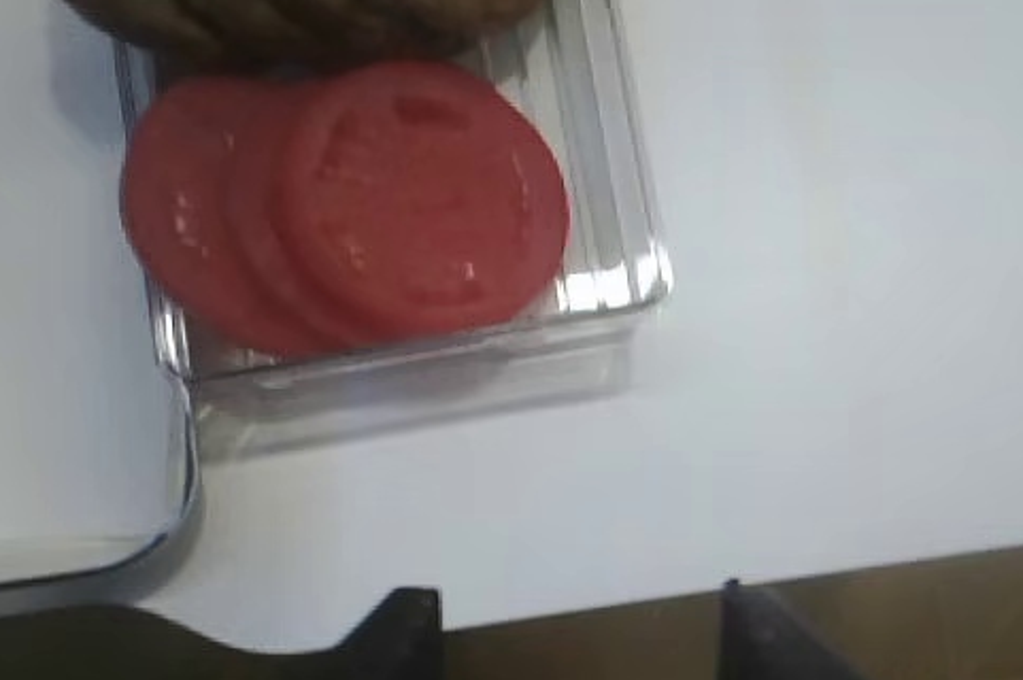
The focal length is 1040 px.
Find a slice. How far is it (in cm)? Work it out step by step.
Pixel: (422, 207)
Opposite edges: (317, 97), (524, 304)
Apparent size = √((524 − 317)² + (304 − 97)²) = 293 px
True size ≈ 7.7 cm
Distance = focal length × true size ÷ apparent size = 1040 × 7.7 ÷ 293 = 27.3 cm
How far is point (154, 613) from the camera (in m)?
0.309
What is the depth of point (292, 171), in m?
0.268
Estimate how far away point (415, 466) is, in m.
0.312
